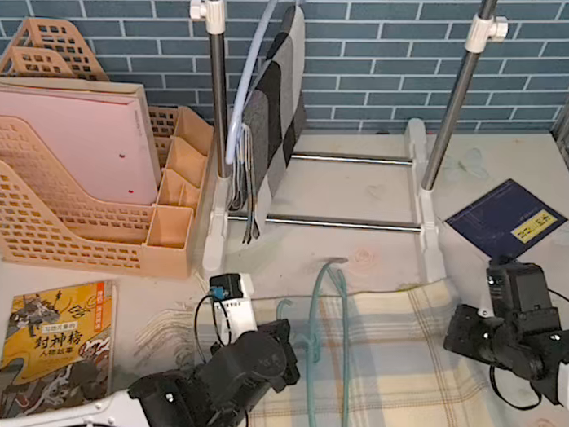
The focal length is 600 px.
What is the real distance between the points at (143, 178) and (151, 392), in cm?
45.4
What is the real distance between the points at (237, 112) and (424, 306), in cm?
45.9
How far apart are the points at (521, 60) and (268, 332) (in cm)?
76.6
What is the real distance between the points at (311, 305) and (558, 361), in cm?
37.0
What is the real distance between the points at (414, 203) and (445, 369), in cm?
31.5
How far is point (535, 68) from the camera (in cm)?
114.1
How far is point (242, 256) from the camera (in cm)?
104.9
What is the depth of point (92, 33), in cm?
107.6
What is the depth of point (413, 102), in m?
1.22
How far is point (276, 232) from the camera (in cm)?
108.1
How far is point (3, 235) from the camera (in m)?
0.97
